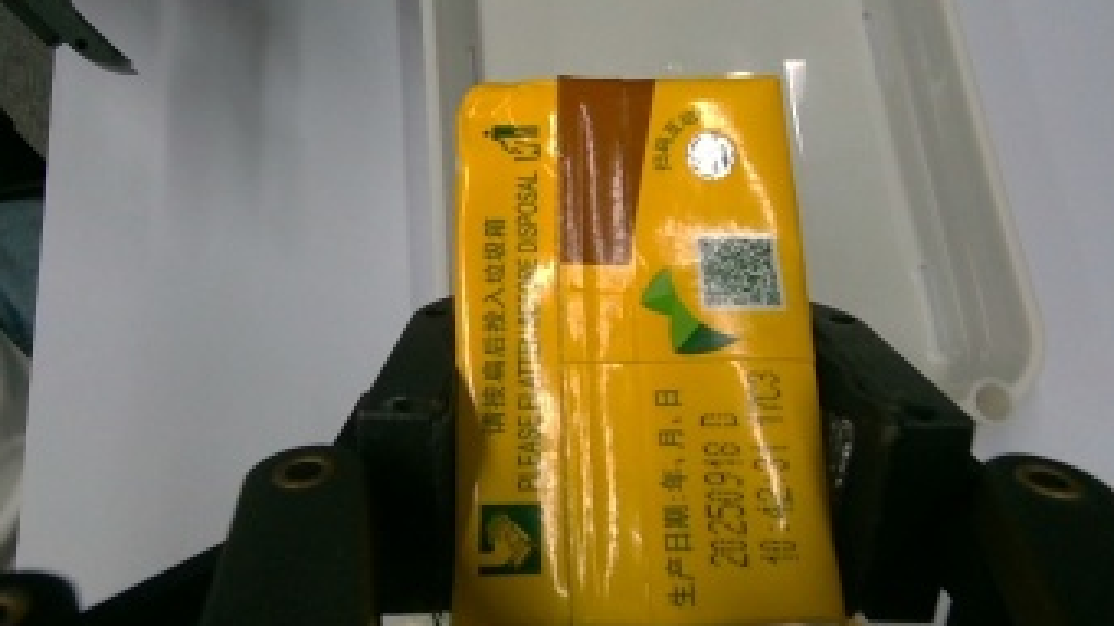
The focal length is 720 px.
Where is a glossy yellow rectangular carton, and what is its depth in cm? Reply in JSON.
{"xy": [637, 345], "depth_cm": 7.9}
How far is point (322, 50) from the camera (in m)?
0.314
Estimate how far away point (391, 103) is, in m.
0.307
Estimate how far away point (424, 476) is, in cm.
7.0
